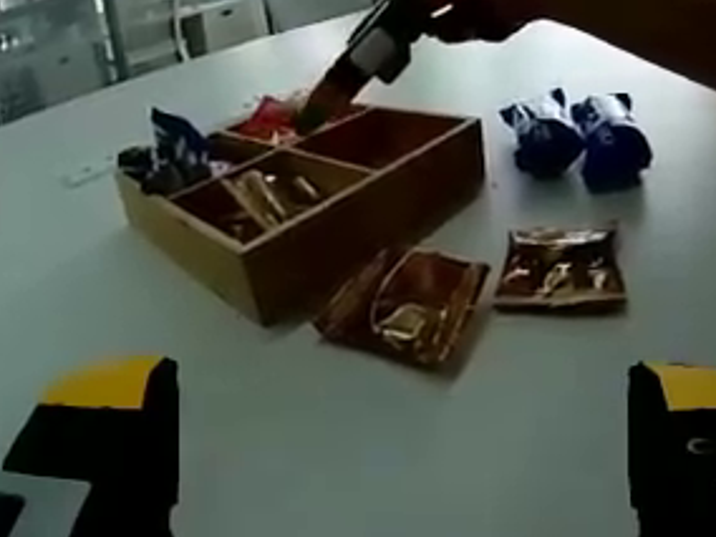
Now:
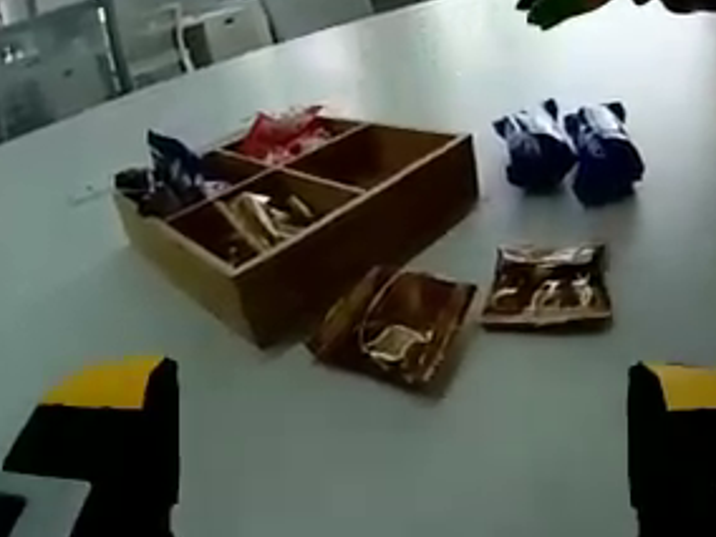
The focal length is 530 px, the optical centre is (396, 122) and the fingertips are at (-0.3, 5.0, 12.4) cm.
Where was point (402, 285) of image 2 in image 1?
[414, 264]
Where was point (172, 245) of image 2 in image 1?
[176, 223]
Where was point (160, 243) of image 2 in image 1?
[163, 221]
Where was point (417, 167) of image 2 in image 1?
[426, 149]
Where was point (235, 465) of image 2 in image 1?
[241, 448]
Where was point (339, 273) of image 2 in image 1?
[346, 254]
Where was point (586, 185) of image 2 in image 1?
[593, 171]
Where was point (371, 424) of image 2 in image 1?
[381, 406]
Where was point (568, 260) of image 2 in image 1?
[580, 243]
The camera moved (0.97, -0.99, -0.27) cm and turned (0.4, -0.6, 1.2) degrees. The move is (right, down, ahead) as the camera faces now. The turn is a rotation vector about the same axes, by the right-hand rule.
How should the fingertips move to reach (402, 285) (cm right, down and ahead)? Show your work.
In image 1: (414, 264)
Lens distortion: small
Corrected for the turn = (414, 264) rotated by (-0.4, 0.6, -1.2) degrees = (423, 268)
Disparity in x = 423 − 402 = 21 px
Pixels from centre = 423 − 396 = 27 px
Depth = (focal length × move right − pixels from centre × move ahead) ÷ disparity = (530 × 0.97 − 27 × (-0.27)) ÷ 21 = (514.1 − (-7.29)) ÷ 21 = 521.39 ÷ 21 = 24.8 cm
Right of the camera ≈ 0.3 cm
Down from the camera ≈ 7.9 cm
Offset = (right, down, depth) − fingertips = (0.3, 7.9, 24.8) − (-0.3, 5.0, 12.4) = (0.6, 2.9, 12.4) cm
Between the fingers? no
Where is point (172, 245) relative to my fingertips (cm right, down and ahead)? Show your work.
In image 1: (176, 223)
Lens distortion: too large to triangulate
Depth by eye ≈ 29.8 cm
Right of the camera ≈ -13.7 cm
Down from the camera ≈ 7.5 cm
Offset = (right, down, depth) − fingertips = (-13.7, 7.5, 29.8) − (-0.3, 5.0, 12.4) = (-13.4, 2.5, 17.4) cm
Between the fingers? no
